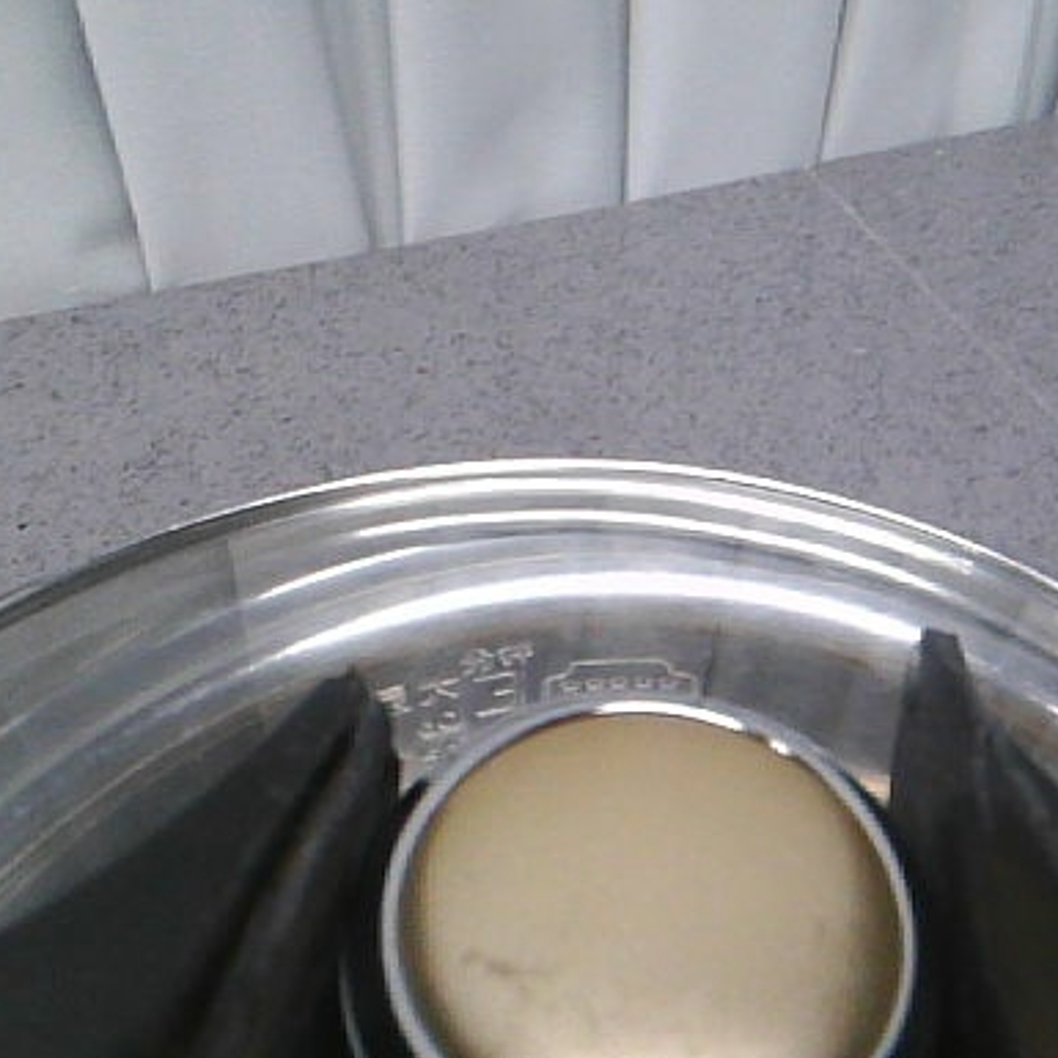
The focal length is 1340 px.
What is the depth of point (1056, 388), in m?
0.48
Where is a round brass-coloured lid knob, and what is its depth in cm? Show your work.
Pixel: (647, 921)
Endpoints: (392, 974), (901, 888)
Apparent span = sqrt((901 - 392)^2 + (974 - 888)^2) = 516 px
Actual span ≈ 3.7 cm
Distance = focal length * actual span / apparent span = 1340 * 3.7 / 516 = 9.6 cm
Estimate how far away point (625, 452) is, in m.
0.45
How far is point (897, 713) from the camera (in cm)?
20.0
